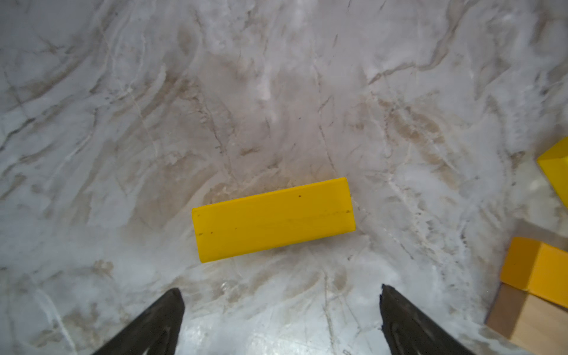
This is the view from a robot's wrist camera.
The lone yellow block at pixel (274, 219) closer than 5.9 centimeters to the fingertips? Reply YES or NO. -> YES
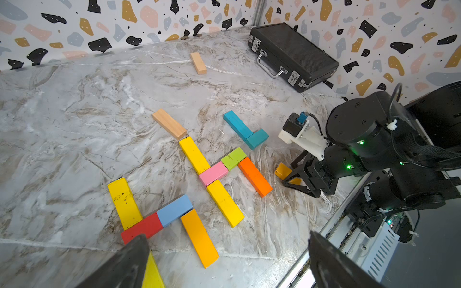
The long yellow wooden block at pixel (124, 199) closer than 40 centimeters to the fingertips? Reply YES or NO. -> YES
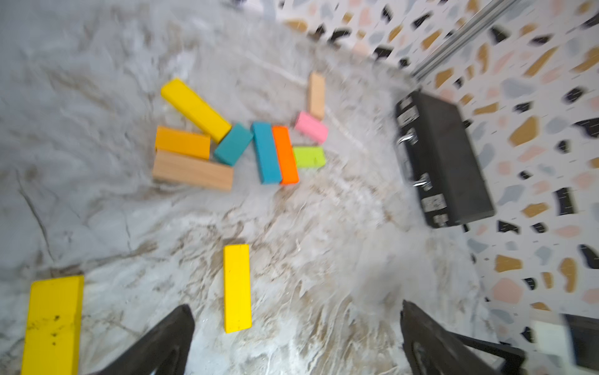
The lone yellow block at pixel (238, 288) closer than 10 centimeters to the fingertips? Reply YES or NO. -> NO
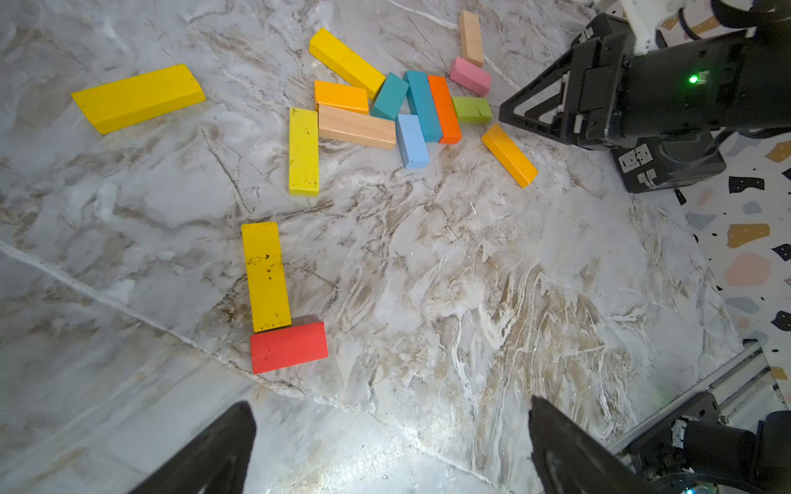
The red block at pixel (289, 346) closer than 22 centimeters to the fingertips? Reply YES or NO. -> YES
